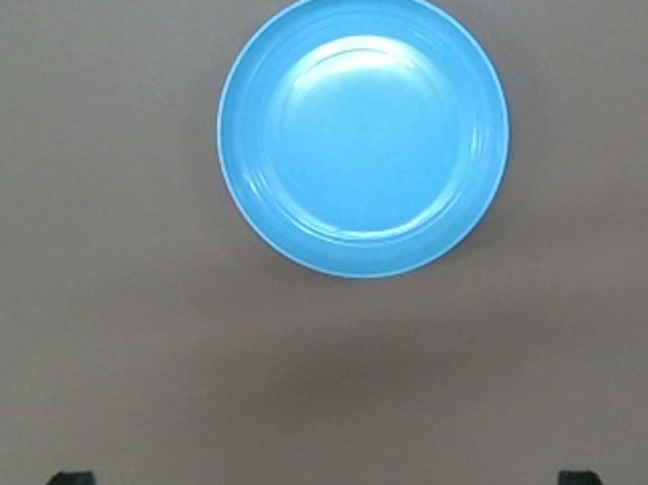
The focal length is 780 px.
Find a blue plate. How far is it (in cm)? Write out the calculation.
Location: (361, 133)
Opposite edges: (218, 132), (508, 132)
Size in pixels = 508 - 218 = 290 px
Physical size: about 19.7 cm
Distance from the camera = focal length * physical size / size in pixels = 780 * 19.7 / 290 = 53.0 cm
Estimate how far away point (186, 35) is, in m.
0.539
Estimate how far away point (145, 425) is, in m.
0.580
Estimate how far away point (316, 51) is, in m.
0.538
